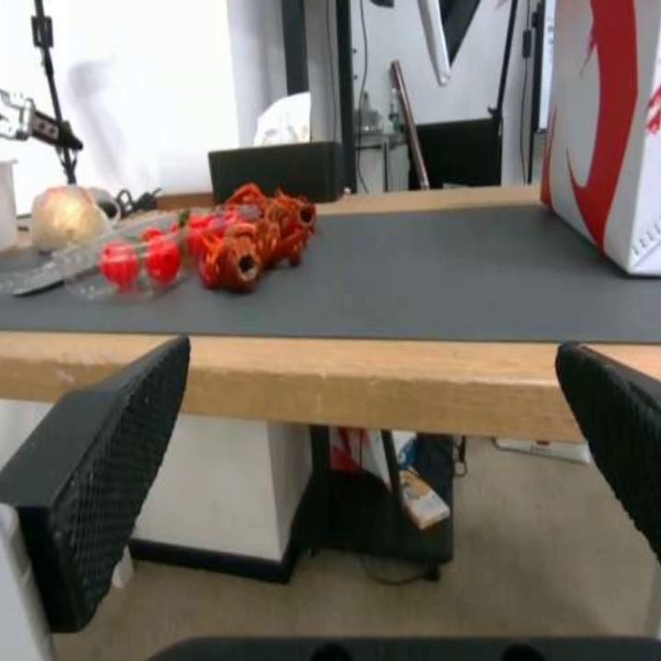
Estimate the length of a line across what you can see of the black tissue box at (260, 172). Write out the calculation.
Actual size ≈ 23.9 cm
Edge pixels: (212, 174), (343, 171)
Apparent size = √((343 - 212)² + (174 - 171)²) = 131 px
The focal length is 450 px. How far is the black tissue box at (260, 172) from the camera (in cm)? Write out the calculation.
Distance from the camera = focal length × actual size / apparent size = 450 × 23.9 / 131 = 82.1 cm
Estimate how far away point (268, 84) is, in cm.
102.9
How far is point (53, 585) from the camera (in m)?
0.070
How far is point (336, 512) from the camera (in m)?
1.276
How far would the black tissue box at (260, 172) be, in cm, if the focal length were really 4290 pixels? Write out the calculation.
Distance from the camera = focal length × actual size / apparent size = 4290 × 23.9 / 131 = 782.7 cm
